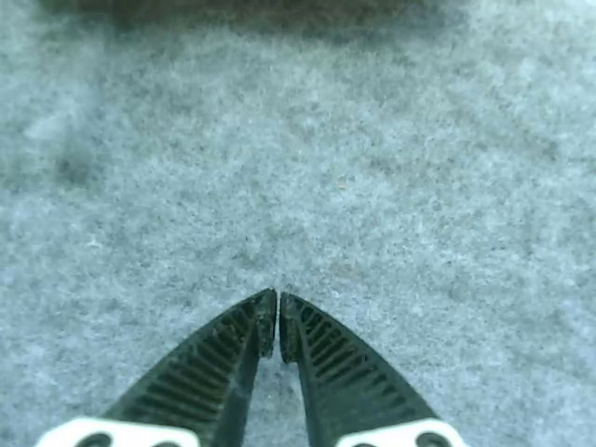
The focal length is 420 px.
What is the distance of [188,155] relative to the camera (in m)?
0.140

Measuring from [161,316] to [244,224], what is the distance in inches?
1.52

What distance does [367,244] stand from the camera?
0.456 ft

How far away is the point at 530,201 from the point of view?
0.144m

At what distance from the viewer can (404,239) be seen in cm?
14.0

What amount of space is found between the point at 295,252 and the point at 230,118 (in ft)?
0.166

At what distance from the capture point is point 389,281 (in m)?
0.138

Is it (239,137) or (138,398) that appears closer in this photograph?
(138,398)

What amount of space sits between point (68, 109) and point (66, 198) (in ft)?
0.099

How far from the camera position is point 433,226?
141mm

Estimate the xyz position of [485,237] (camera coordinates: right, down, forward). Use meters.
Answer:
(0.060, 0.005, 0.141)

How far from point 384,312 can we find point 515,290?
0.044 m

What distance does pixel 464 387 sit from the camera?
0.438ft

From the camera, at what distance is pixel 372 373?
0.302 feet

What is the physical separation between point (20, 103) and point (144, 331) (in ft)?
0.284

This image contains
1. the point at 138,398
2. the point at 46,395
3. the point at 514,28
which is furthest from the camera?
the point at 514,28

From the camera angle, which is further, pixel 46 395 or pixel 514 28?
pixel 514 28

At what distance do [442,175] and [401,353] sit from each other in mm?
61

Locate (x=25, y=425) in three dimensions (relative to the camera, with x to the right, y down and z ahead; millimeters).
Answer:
(-86, 61, 127)

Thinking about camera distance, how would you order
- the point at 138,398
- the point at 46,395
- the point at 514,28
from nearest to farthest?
the point at 138,398
the point at 46,395
the point at 514,28

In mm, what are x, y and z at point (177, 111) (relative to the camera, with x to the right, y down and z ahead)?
(-44, -38, 142)

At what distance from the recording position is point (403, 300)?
137 millimetres
